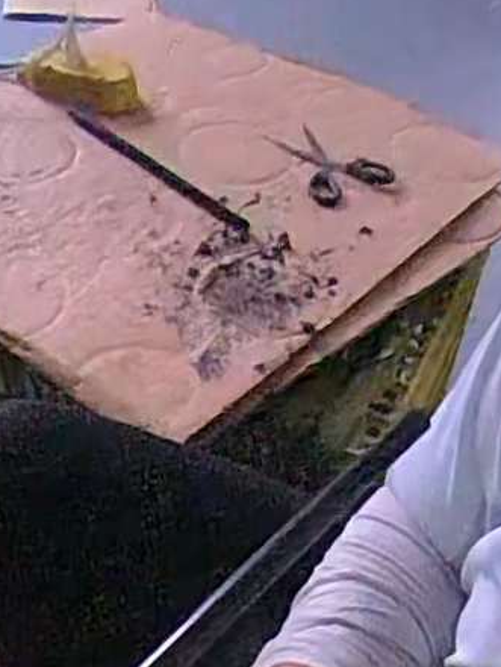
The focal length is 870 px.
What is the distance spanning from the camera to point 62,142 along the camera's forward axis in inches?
35.33

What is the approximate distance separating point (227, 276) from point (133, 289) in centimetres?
8.2

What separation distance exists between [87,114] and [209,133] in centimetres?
13.4

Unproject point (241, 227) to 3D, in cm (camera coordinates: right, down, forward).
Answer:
(-0.8, -9.7, 81.8)

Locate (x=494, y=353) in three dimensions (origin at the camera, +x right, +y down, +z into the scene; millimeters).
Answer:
(99, 8, 353)

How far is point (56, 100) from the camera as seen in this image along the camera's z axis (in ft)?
3.038

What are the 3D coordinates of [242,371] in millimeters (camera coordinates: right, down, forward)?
(-6, 30, 677)

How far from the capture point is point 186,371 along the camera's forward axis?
0.673 meters

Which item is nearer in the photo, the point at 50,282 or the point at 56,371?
the point at 56,371

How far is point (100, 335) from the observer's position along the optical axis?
27.38 inches

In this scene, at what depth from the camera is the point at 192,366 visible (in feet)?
2.223

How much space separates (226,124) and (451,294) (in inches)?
13.72

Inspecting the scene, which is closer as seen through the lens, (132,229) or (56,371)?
(56,371)

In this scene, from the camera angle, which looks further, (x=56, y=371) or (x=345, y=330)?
(x=345, y=330)

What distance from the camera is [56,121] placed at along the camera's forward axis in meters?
0.917

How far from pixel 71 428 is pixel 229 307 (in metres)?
0.187

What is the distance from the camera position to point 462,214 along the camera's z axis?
2.878ft

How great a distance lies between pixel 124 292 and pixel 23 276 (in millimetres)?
87

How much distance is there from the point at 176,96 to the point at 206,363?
412 millimetres

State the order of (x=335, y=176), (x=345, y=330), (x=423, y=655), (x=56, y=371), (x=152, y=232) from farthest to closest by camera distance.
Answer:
(x=335, y=176) → (x=152, y=232) → (x=345, y=330) → (x=56, y=371) → (x=423, y=655)

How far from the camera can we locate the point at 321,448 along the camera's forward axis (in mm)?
679

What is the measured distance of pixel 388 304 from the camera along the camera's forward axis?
760 mm

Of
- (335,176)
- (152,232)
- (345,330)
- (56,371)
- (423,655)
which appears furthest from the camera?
(335,176)
